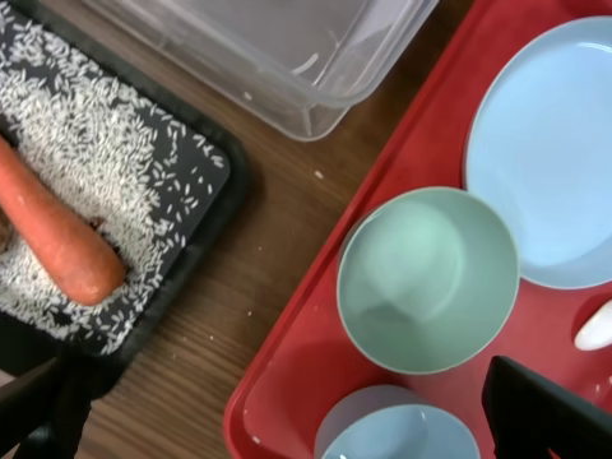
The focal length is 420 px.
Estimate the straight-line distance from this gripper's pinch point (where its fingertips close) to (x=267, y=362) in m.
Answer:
0.209

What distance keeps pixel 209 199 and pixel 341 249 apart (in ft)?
0.316

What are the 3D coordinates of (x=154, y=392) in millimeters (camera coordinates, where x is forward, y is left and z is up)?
(286, 107, -115)

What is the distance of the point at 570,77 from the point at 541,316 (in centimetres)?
17.9

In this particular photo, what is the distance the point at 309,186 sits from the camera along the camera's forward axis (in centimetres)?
28.3

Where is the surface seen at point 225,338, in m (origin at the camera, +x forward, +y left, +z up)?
(0.289, 0.057, -0.077)

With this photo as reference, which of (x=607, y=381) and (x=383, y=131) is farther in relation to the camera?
(x=607, y=381)

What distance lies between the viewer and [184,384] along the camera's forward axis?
28.9 cm

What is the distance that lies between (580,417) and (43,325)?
29.2 cm

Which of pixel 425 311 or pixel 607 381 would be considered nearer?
pixel 425 311

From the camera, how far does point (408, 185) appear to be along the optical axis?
293 millimetres

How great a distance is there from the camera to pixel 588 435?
0.065 meters

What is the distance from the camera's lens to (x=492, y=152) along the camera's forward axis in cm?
29.6

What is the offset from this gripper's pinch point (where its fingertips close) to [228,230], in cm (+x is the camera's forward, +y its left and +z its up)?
(18.2, 4.7, 3.4)

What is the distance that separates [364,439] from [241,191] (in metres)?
0.209

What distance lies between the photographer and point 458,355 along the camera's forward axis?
0.276 m

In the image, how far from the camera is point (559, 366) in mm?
342

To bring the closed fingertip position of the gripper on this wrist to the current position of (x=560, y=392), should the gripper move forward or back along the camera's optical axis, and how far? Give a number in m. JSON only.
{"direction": "back", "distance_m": 0.020}

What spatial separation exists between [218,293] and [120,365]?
0.269 feet

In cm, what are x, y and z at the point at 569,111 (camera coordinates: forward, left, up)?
(30.4, -18.8, 8.5)

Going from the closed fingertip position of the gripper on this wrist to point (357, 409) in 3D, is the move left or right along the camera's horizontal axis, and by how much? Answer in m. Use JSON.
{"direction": "right", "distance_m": 0.040}

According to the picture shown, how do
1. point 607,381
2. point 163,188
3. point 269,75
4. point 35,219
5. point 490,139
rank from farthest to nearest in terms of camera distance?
point 607,381, point 490,139, point 163,188, point 35,219, point 269,75

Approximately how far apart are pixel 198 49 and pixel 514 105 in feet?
0.710

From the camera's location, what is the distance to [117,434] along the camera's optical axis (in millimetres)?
286

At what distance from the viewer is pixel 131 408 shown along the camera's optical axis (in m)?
0.285

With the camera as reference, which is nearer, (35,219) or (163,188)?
(35,219)

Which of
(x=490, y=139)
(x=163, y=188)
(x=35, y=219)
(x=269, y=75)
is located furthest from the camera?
(x=490, y=139)
